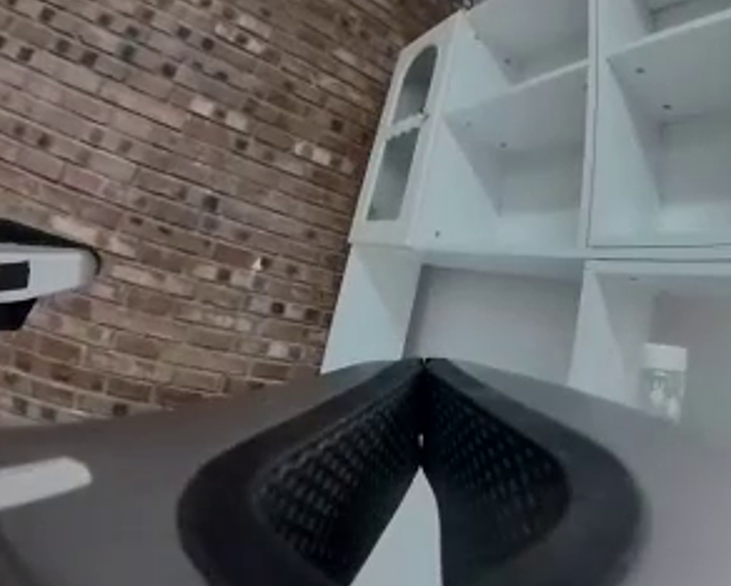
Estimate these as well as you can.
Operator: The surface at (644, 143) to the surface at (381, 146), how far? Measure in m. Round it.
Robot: About 0.65 meters.
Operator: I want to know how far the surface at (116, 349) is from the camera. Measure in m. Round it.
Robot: About 0.90 meters.
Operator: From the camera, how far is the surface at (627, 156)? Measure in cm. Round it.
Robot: About 45 centimeters.
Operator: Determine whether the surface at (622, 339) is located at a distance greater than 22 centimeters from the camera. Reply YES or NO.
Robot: YES.
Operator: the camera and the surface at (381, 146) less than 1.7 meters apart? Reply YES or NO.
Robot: YES.
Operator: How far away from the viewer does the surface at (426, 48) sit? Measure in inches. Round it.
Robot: About 34 inches.
